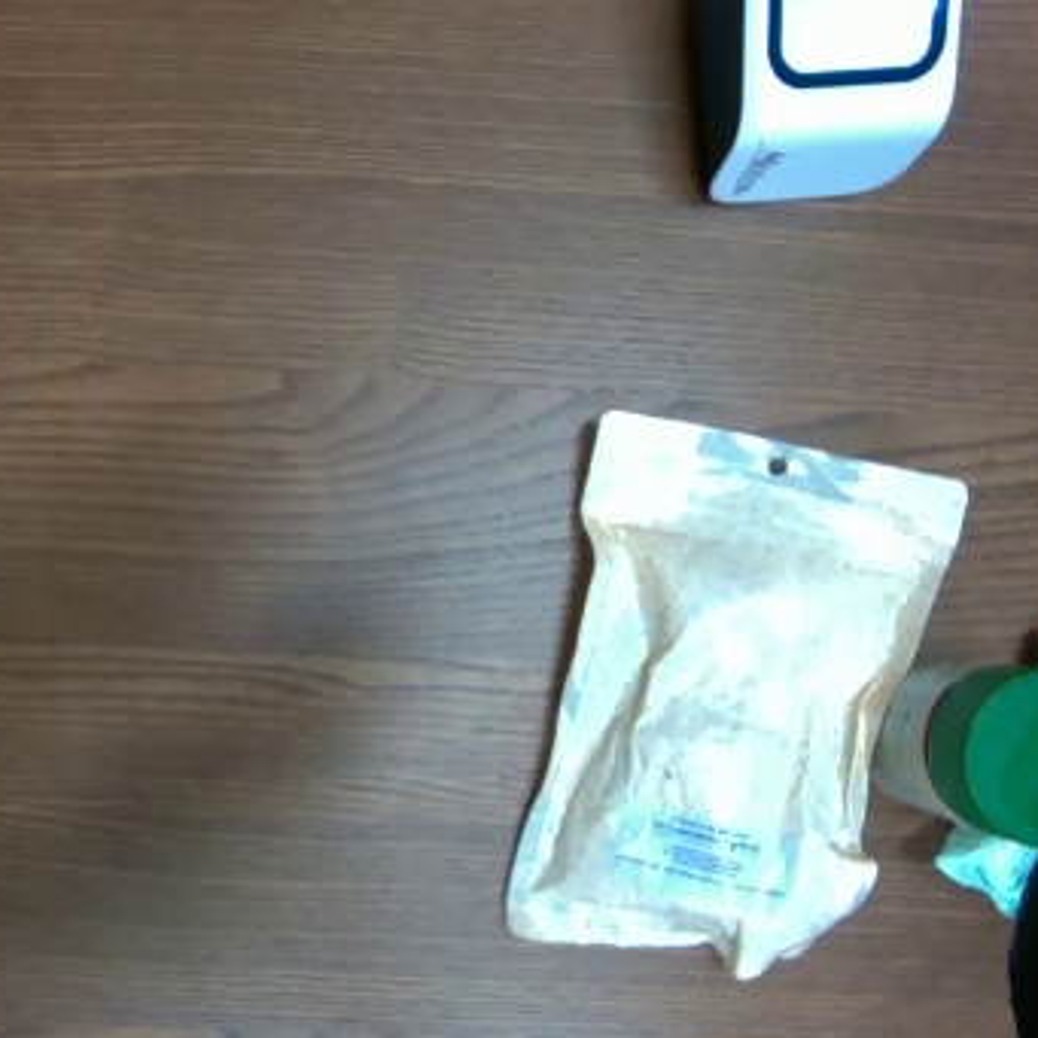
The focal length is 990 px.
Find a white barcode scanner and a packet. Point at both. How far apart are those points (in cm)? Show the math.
White barcode scanner: at (826, 74), depth ≈ 38.5 cm
Packet: at (771, 546), depth ≈ 41.9 cm
Gap in the image plane ≈ 18.5 cm
Depth gap = 41.9 - 38.5 = 3.4 cm
Total distance = √(gap in the image plane² + depth gap²) = √(18.5² + 3.4²) = 18.8 cm
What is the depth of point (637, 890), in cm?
41.0
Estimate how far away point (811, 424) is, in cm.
44.7
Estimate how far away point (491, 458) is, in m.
0.436
